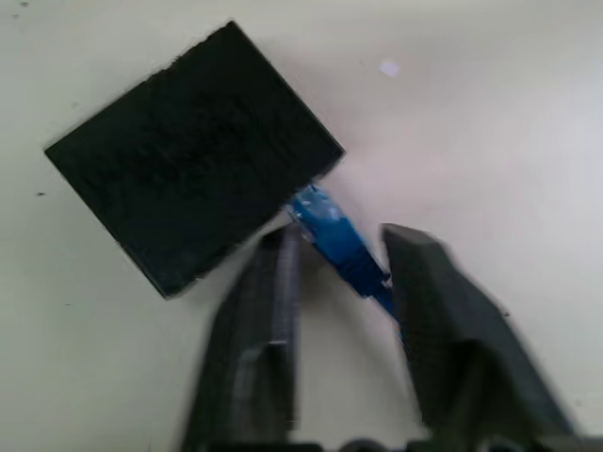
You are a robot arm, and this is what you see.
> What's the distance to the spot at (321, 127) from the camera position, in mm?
approximately 95 mm
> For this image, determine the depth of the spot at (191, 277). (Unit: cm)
approximately 8.7 cm
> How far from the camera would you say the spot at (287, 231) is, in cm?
approximately 9.1 cm
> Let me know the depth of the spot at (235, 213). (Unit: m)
approximately 0.091 m
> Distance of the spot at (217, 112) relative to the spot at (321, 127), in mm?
approximately 27 mm
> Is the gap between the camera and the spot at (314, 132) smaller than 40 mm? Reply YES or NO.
NO
